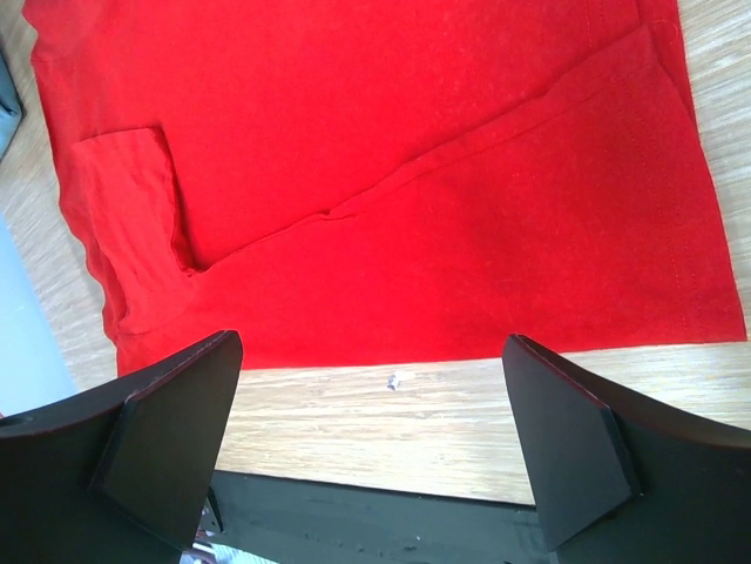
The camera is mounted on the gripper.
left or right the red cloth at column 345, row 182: left
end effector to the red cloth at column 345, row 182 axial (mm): 157
